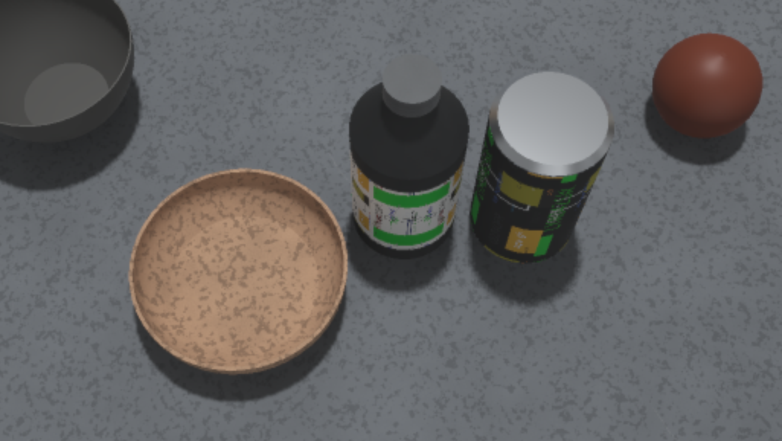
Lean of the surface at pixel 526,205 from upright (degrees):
0 deg
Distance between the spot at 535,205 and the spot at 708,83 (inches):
5.9 inches
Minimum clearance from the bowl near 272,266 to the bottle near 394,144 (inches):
0.6 inches
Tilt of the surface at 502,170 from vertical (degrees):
0 deg
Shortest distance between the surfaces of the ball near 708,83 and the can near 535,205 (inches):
3.0 inches
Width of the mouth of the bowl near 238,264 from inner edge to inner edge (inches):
5.0 inches
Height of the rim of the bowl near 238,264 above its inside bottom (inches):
1.1 inches
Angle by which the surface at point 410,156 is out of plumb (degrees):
34 deg
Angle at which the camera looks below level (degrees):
64 deg
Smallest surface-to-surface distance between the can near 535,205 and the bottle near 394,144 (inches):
0.4 inches
